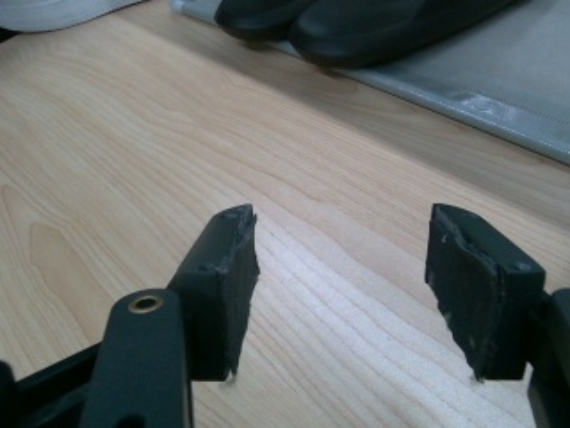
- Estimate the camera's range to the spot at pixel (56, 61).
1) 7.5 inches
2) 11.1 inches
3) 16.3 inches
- 3)
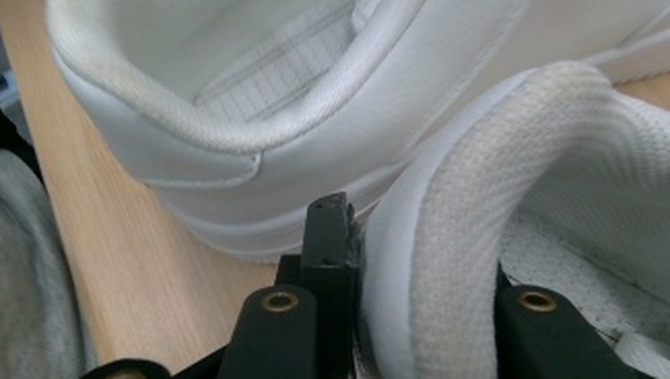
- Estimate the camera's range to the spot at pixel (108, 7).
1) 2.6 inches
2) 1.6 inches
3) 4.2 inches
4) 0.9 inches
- 3)
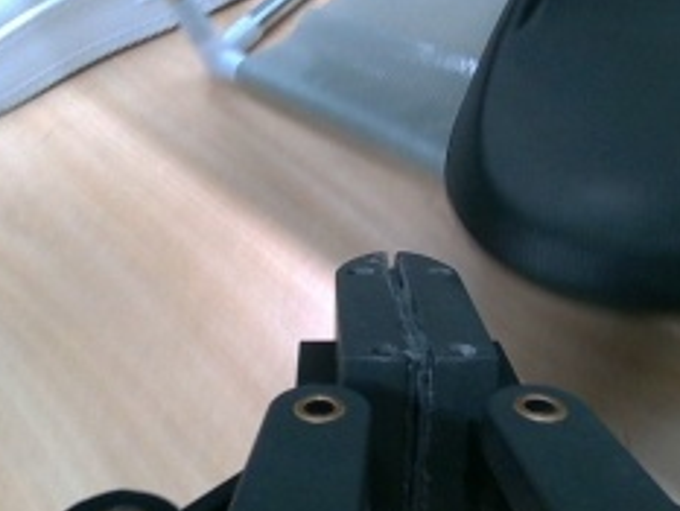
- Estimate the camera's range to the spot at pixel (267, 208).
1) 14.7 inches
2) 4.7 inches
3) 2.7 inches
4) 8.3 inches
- 4)
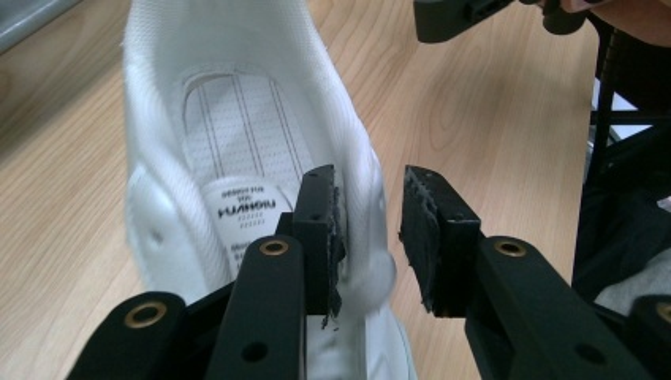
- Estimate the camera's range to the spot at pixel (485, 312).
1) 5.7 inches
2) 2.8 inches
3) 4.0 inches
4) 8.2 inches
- 2)
